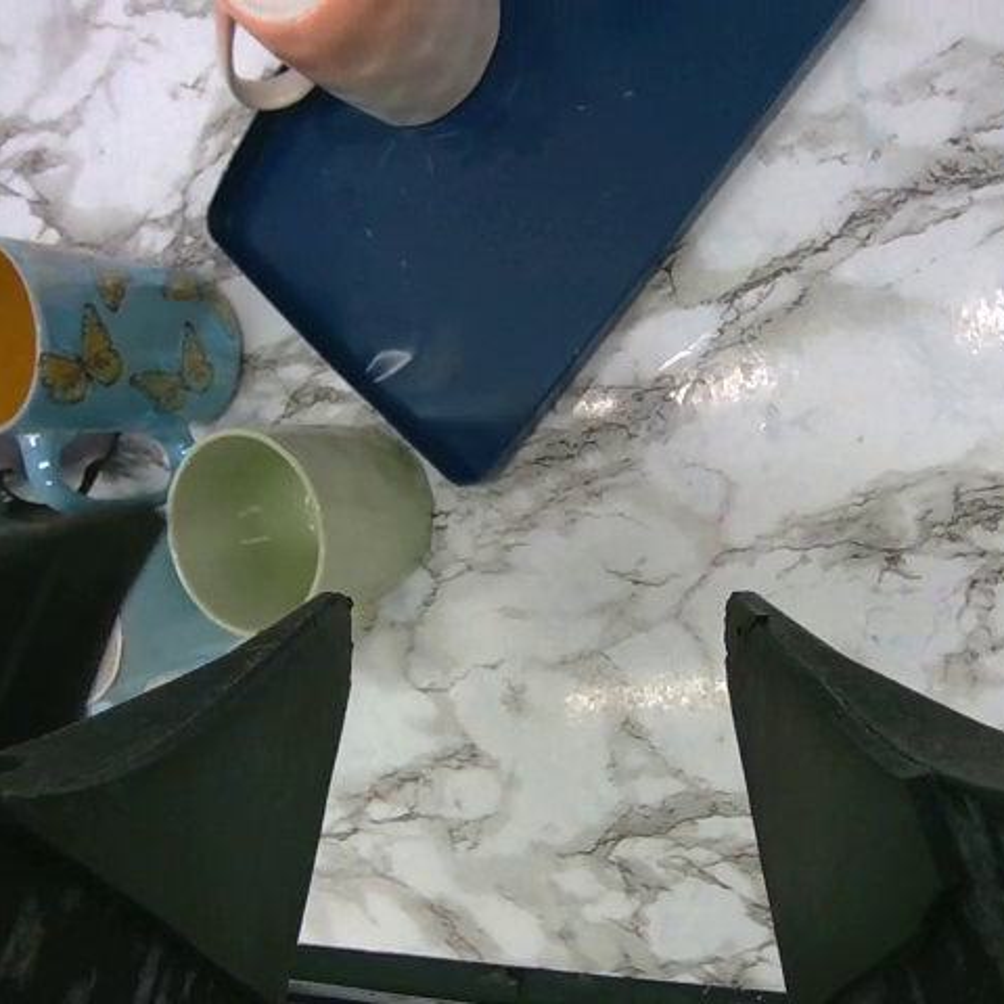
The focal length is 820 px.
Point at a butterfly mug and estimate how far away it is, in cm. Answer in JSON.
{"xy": [47, 344], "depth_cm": 34.0}
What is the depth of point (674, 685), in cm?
36.6
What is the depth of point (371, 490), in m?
0.36
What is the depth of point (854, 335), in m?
0.32
